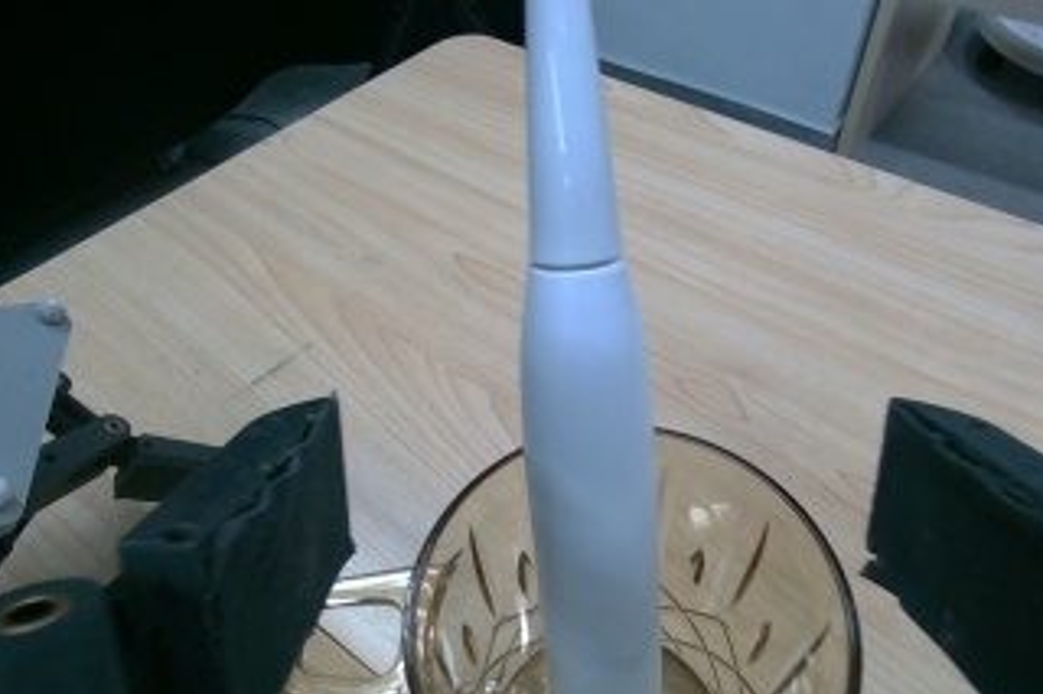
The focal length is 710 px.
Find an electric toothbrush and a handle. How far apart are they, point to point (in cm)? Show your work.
Electric toothbrush: at (588, 425), depth: about 11.7 cm
Handle: at (627, 650), depth: about 13.6 cm
Gap in the image plane: about 4.5 cm
Depth gap = 13.6 - 11.7 = 1.9 cm
Distance = sqrt(gap in the image plane^2 + depth gap^2) = sqrt(4.5^2 + 1.9^2) = 4.9 cm
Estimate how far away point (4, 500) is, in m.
0.12
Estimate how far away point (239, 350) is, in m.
0.30
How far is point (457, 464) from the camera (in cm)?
25.7
